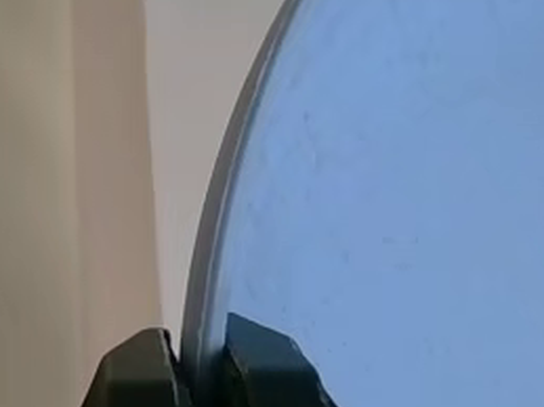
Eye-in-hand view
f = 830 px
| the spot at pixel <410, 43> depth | 13 cm |
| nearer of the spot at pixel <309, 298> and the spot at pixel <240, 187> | the spot at pixel <240, 187> |
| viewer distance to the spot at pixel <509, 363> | 14 cm |
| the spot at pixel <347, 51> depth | 12 cm |
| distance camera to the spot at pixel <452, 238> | 14 cm |
